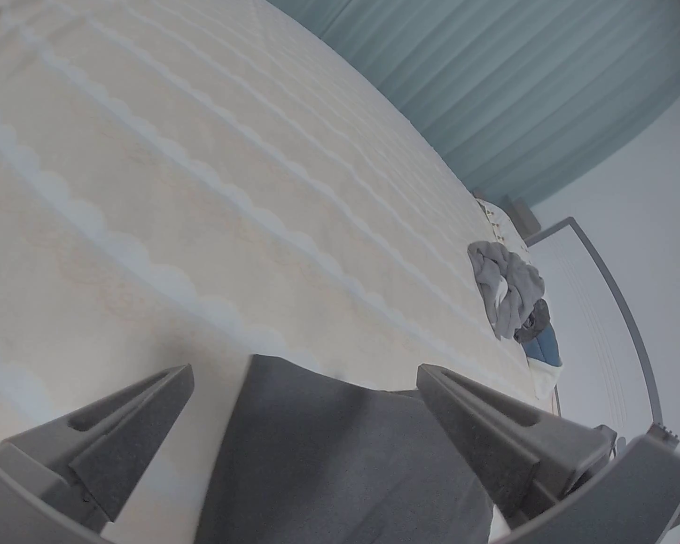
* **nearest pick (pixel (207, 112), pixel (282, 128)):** Pixel (207, 112)
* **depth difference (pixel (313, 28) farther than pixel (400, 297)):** 69.1 cm
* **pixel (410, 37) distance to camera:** 91.5 cm
